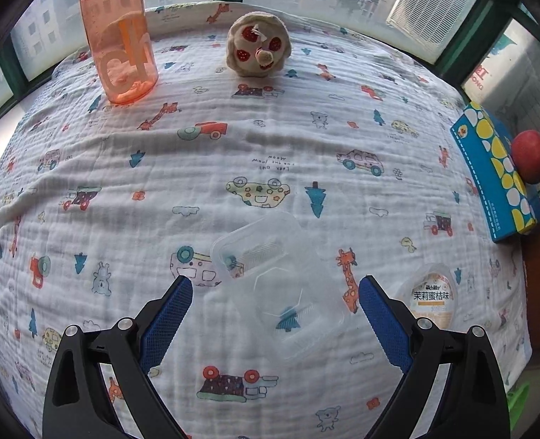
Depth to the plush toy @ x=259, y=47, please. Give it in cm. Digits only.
18.0
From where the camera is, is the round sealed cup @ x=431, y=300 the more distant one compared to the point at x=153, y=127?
No
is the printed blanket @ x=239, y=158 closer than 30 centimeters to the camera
Yes
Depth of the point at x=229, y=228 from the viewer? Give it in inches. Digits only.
6.3
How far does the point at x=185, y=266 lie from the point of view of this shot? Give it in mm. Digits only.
146
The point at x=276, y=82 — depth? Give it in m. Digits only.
0.232
